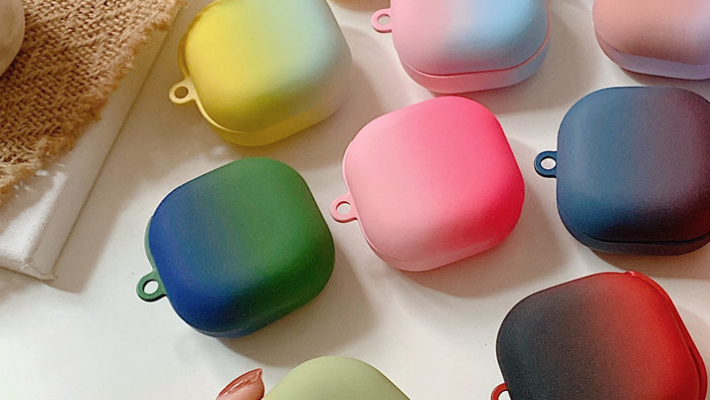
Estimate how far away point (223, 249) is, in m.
0.295
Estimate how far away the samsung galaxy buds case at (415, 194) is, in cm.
31.3
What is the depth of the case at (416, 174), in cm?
31.3
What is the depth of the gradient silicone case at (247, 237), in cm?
31.0
